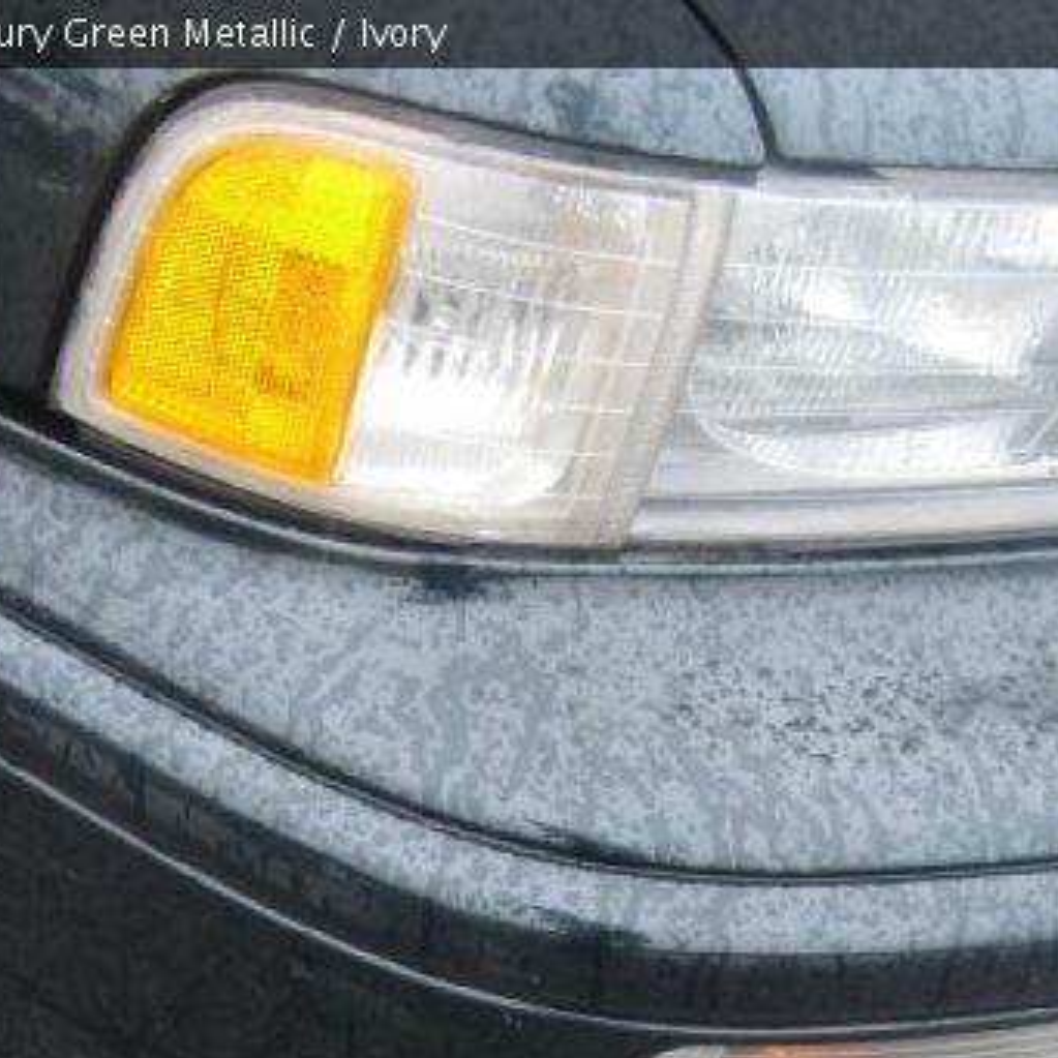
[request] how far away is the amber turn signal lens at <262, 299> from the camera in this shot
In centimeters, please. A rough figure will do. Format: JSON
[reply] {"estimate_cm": 138}
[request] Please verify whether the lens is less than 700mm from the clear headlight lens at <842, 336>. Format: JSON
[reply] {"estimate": false}
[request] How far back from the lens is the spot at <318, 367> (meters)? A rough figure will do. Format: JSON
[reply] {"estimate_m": 1.38}
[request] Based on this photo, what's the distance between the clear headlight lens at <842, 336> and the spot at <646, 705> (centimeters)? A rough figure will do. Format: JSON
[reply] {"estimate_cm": 17}
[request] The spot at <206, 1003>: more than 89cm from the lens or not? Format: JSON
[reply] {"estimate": true}
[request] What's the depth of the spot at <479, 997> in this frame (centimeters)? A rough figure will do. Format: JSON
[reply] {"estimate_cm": 139}
